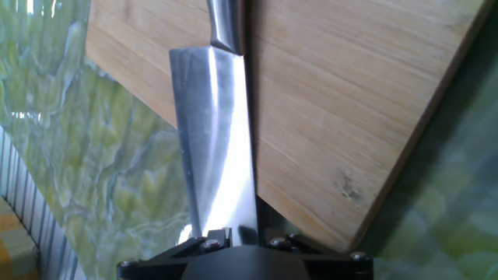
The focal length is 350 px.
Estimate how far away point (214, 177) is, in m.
0.238
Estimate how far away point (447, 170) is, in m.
0.181
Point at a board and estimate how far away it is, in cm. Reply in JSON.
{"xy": [355, 59], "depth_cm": 18.8}
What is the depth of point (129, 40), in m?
0.324
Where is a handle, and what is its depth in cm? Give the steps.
Pixel: (229, 39)
Edges: (211, 27), (243, 27)
Span in pixels = 243 - 211 = 32 px
Physical span ≈ 2.0 cm
Distance = focal length × physical span / span in pixels = 350 × 2.0 / 32 = 21.9 cm
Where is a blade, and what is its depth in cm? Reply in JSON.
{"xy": [208, 70], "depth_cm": 22.4}
